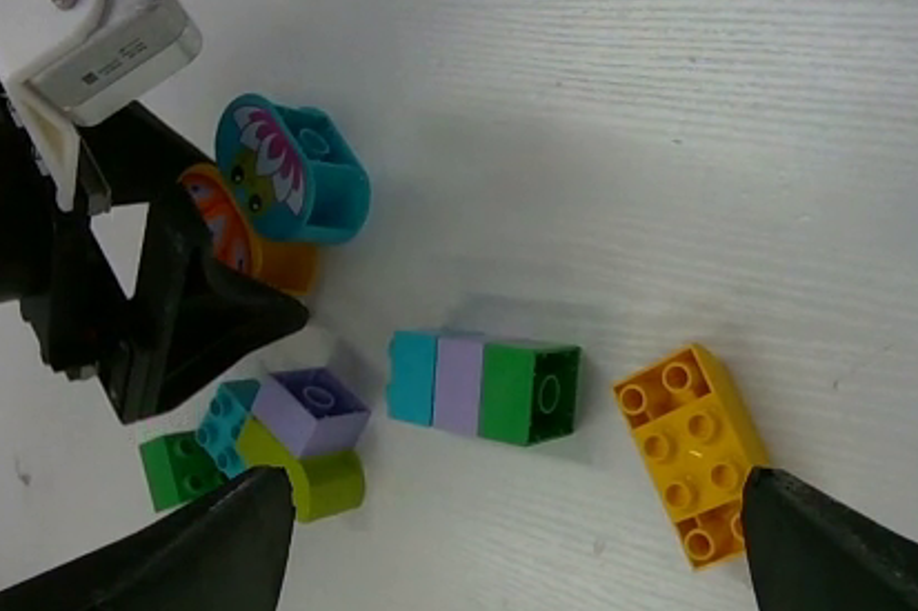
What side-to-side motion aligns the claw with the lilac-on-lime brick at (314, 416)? Roughly 7.6 cm to the left for the lilac-on-lime brick at (314, 416).
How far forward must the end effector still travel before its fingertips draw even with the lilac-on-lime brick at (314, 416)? Close to 12.0 cm.
